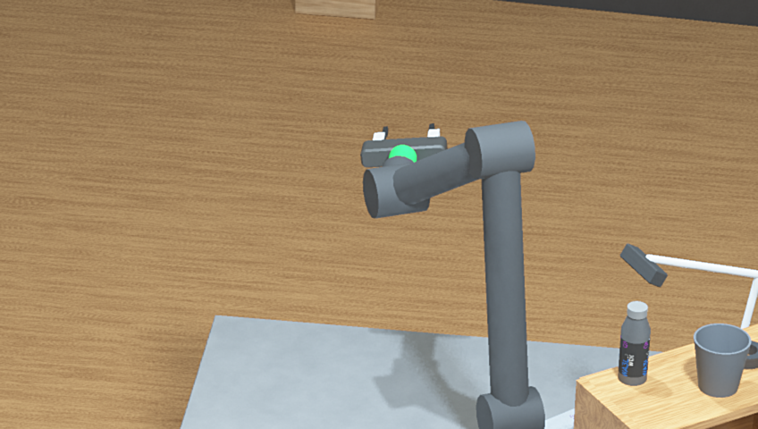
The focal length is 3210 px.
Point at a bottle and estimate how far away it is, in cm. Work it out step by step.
Location: (635, 346)
Endpoints: (620, 342), (649, 344)
Apparent size = sqrt((649 - 620)**2 + (344 - 342)**2) = 29 px
Actual size ~ 4.3 cm
Depth = focal length * actual size / apparent size = 3210 * 4.3 / 29 = 476.0 cm
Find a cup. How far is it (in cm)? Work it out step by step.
Location: (720, 358)
Endpoints: (722, 323), (722, 397)
Apparent size = 397 - 323 = 74 px
Actual size ~ 11.1 cm
Depth = focal length * actual size / apparent size = 3210 * 11.1 / 74 = 481.5 cm
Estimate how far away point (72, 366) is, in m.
6.637
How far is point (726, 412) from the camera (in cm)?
476.1
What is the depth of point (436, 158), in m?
5.051
